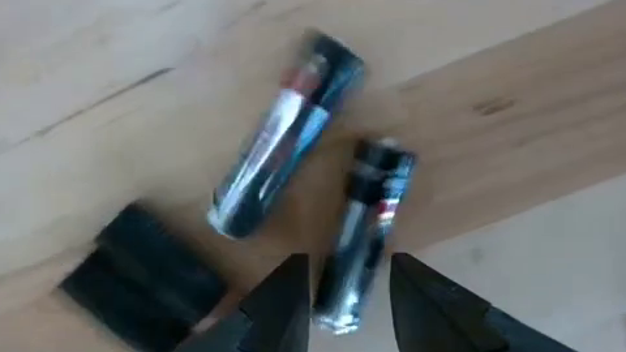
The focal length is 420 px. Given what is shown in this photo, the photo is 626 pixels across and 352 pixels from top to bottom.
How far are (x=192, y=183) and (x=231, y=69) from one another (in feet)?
0.098

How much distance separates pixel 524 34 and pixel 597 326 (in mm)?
90

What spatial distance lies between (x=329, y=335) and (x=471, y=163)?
6.3 centimetres

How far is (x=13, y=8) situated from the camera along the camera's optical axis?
9.4 cm

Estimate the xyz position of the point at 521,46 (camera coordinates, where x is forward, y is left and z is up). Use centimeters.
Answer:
(10.4, -5.0, 3.1)

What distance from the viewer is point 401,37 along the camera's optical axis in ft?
0.334

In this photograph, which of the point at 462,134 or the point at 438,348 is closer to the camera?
the point at 438,348

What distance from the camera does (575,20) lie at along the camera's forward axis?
0.340 ft

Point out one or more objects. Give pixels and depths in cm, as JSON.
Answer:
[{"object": "small black block", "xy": [145, 295], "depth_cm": 10.1}]

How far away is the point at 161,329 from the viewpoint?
10.3 centimetres

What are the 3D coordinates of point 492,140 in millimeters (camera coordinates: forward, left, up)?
(109, -46, 9)

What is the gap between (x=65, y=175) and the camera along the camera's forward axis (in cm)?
10.4

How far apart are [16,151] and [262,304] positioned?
7.6 centimetres

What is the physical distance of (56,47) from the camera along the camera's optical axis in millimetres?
97

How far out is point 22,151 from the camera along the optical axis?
0.102 metres

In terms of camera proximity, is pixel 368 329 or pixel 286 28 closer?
pixel 286 28

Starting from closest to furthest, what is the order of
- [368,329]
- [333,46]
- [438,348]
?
1. [438,348]
2. [333,46]
3. [368,329]

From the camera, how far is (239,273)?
0.114 m
